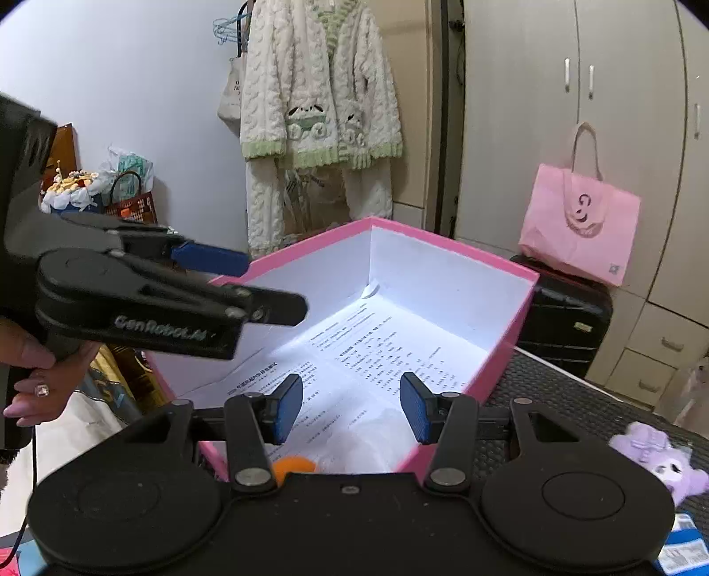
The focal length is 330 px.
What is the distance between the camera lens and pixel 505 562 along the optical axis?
1.31 inches

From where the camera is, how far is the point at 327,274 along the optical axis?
0.36 metres

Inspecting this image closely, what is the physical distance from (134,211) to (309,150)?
683mm

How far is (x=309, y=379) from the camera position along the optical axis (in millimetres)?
312

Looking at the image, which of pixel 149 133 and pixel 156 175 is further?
pixel 156 175

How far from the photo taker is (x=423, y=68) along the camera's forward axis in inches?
35.83

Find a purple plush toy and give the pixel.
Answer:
(664, 465)

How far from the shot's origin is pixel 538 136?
73.4cm

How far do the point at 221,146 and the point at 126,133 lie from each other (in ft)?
1.49

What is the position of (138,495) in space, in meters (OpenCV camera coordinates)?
(-0.038, 0.034, 0.044)

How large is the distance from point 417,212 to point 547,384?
1023 mm

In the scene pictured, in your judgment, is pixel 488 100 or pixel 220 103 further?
pixel 220 103

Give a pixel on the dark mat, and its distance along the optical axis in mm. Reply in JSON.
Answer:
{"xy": [566, 398], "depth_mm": 280}

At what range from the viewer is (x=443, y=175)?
77.9 centimetres

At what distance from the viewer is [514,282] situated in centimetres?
28.8

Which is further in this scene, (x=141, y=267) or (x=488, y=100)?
(x=488, y=100)

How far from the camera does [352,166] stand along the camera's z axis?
1.02 m

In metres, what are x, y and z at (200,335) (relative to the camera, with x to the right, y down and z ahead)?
(-0.053, 0.010, 0.109)

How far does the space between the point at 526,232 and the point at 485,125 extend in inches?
13.95
